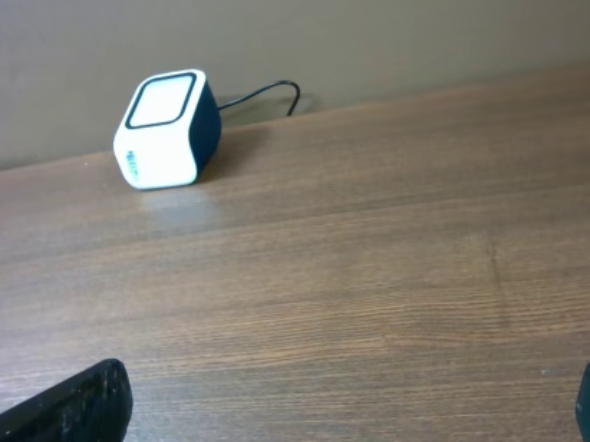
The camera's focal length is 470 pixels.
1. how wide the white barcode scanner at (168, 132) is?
Approximately 11.3 cm.
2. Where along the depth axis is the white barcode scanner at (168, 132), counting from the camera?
Its depth is about 47.5 cm.
